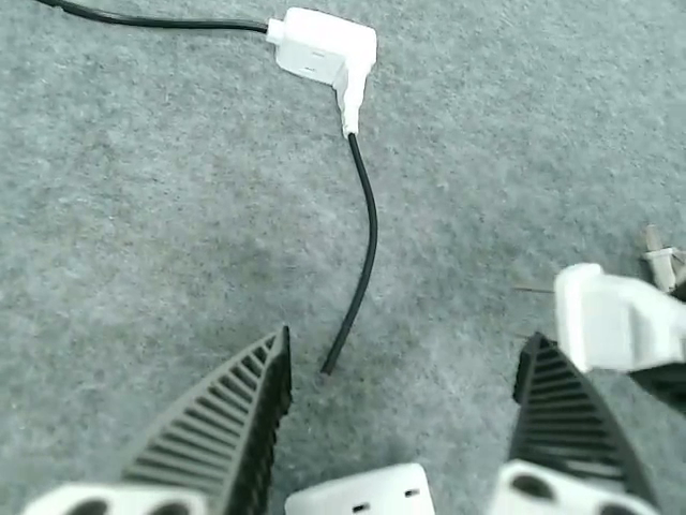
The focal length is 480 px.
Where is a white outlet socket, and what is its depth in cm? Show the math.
Pixel: (359, 497)
Endpoints: (307, 488), (428, 488)
Apparent size = 428 - 307 = 121 px
Real size ≈ 4.2 cm
Distance from the camera = focal length × real size / apparent size = 480 × 4.2 / 121 = 16.7 cm
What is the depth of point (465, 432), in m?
0.21
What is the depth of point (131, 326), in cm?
17.4
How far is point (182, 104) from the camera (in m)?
0.23
